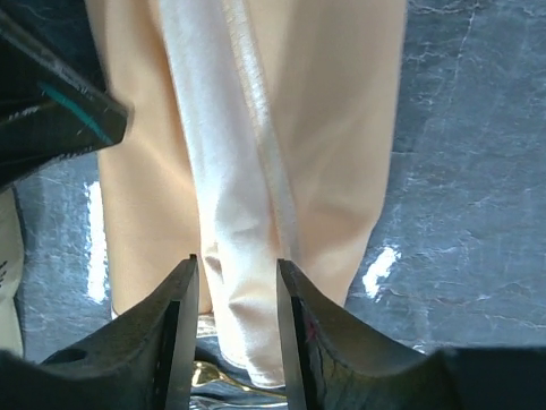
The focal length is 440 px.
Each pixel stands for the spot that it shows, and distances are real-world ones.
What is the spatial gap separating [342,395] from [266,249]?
103 millimetres

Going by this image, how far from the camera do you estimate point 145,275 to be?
0.196 metres

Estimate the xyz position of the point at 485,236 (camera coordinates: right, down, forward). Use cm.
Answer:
(8.9, 1.3, 19.2)

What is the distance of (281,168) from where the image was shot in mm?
152

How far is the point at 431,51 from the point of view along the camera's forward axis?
143 millimetres

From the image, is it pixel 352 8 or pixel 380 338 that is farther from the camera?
pixel 352 8

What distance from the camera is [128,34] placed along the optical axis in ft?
0.444

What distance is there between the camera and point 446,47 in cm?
14.3

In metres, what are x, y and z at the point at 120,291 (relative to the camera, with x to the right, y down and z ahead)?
(-0.072, 0.041, 0.205)

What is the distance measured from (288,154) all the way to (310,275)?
0.169 feet

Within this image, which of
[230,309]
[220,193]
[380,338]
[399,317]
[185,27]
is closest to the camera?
[380,338]

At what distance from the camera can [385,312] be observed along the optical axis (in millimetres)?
226

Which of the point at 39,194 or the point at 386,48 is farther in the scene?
the point at 39,194

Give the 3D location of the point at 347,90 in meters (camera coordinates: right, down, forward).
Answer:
(0.023, -0.036, 0.142)

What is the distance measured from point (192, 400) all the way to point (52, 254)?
0.480 ft

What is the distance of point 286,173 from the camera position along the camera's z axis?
15.3 centimetres

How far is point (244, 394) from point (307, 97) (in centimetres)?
21.4

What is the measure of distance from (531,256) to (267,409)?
0.628 ft

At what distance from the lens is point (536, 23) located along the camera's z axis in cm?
13.7

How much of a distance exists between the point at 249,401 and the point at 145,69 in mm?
231

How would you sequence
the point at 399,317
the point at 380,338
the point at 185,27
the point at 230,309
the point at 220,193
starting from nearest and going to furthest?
the point at 380,338, the point at 185,27, the point at 220,193, the point at 230,309, the point at 399,317

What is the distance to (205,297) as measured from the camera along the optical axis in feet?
0.634
